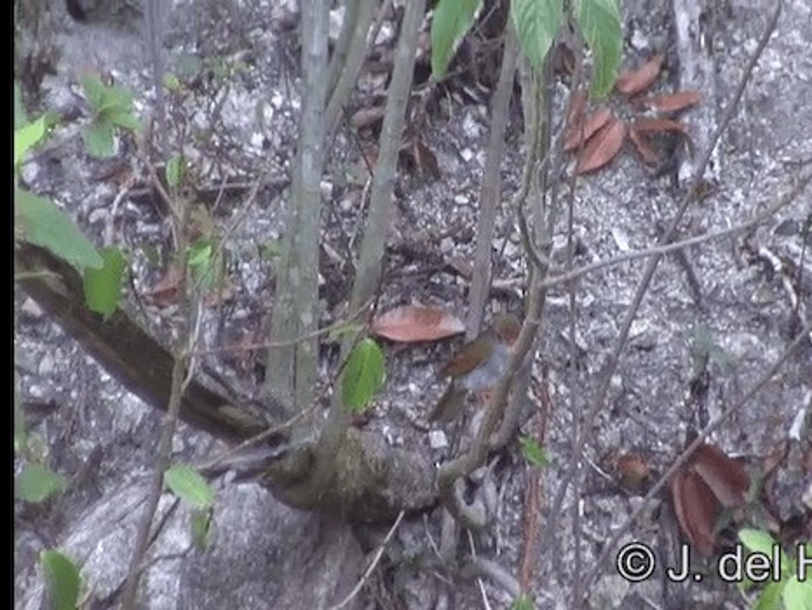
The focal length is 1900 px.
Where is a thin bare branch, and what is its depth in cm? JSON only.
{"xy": [490, 187], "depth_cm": 242.0}
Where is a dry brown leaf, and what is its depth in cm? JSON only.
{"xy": [417, 325], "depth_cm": 261.8}
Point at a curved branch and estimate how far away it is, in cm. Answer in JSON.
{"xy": [229, 412], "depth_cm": 212.5}
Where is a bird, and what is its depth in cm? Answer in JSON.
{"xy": [476, 366], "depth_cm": 225.6}
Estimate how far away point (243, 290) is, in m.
2.584
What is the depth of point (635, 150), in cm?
276.8
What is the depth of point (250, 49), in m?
2.842
